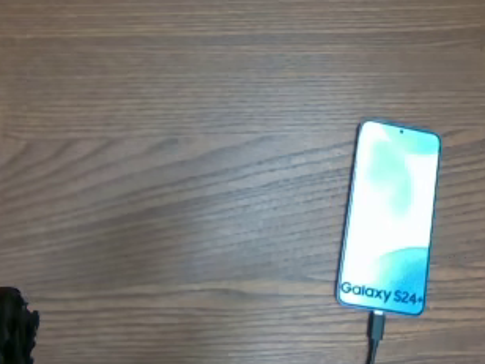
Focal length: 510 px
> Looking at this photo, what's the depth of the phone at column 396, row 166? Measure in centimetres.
44.6
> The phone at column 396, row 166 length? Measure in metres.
0.157
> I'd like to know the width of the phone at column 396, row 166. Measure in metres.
0.076
